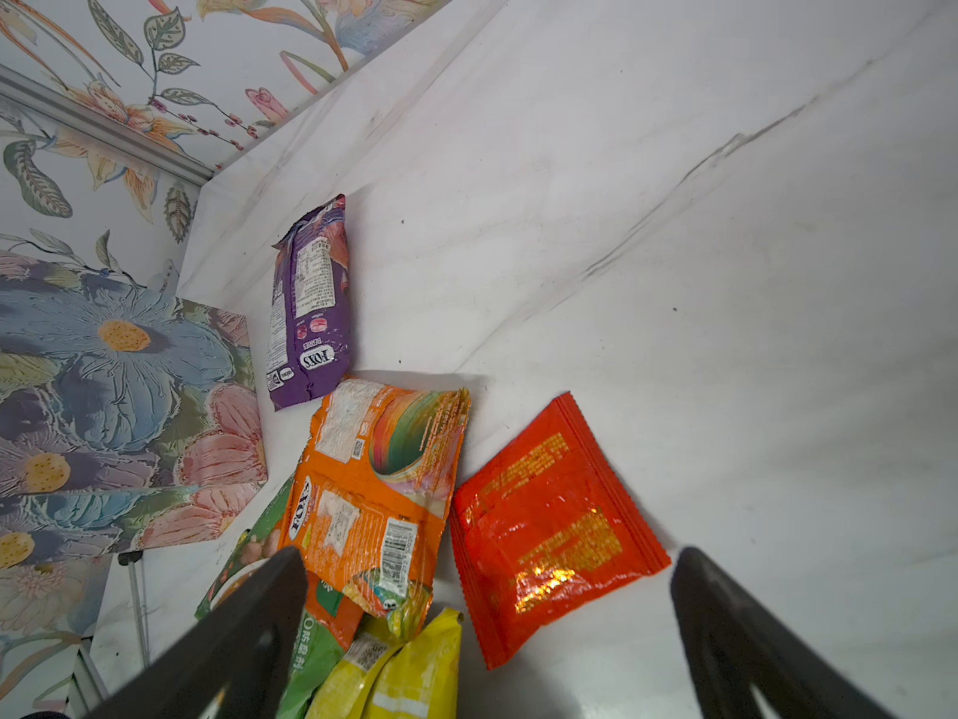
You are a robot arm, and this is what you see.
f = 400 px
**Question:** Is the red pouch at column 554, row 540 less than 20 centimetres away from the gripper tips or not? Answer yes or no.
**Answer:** Yes

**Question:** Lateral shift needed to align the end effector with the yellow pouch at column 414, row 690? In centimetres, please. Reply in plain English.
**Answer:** About 3.0 centimetres to the left, I think.

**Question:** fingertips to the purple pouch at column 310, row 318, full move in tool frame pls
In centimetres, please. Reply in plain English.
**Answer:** Move the gripper 14.3 centimetres to the left, 4.9 centimetres down and 24.9 centimetres forward.

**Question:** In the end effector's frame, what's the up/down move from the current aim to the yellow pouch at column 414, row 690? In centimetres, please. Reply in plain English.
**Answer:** 12.0 centimetres down in the tool frame.

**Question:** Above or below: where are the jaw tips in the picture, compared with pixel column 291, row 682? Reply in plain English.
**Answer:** In the picture, the jaw tips are above pixel column 291, row 682.

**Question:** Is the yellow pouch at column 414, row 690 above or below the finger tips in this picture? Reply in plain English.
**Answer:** In the picture, the yellow pouch at column 414, row 690 is below the finger tips.

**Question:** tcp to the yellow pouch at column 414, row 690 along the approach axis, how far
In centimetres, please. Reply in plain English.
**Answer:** 3.1 centimetres more.

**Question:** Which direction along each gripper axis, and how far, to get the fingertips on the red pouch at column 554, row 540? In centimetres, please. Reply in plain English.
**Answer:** The TCP reaches the red pouch at column 554, row 540 after a tool-frame translation of 3.4 centimetres to the right, 7.7 centimetres down and 6.8 centimetres forward.

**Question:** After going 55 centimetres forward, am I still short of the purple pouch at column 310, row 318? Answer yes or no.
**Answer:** No

